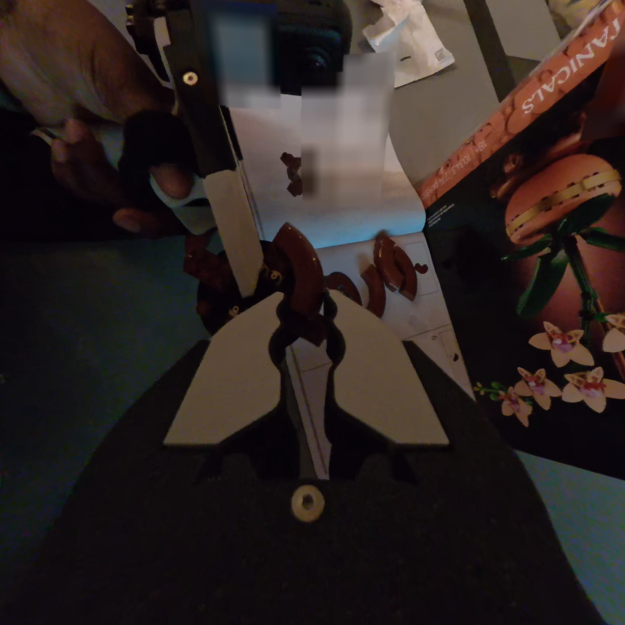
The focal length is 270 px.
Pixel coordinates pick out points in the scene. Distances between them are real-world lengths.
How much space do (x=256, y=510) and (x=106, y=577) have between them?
0.075 ft

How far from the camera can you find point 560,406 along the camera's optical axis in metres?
0.197

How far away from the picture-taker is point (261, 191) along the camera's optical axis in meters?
0.242

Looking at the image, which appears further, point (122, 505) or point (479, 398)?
point (479, 398)

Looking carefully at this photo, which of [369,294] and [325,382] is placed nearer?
[325,382]

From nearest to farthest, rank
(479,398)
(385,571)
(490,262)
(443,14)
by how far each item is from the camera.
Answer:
(385,571), (490,262), (479,398), (443,14)

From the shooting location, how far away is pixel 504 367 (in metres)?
0.231

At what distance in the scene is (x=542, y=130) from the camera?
0.589ft

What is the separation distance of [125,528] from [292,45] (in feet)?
0.727

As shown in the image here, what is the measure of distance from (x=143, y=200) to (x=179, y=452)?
14.3 centimetres

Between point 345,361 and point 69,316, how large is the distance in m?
0.202

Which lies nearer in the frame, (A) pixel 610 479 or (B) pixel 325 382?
(B) pixel 325 382

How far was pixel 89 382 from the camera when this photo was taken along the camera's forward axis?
0.180 metres

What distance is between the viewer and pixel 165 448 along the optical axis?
0.062 m

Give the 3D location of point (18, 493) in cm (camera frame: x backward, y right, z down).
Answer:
(-15.8, -17.4, 10.7)

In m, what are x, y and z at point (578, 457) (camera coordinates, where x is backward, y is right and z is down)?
(-0.191, 0.187, 0.101)

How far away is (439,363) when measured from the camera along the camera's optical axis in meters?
0.263

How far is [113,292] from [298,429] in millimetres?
171

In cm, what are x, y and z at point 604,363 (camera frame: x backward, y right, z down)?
(-16.9, 18.0, 3.2)

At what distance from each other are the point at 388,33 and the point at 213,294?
349mm

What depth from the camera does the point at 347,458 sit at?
0.218m

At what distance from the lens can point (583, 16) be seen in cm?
184.7

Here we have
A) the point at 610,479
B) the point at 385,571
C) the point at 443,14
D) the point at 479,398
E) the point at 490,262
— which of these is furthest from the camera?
the point at 443,14
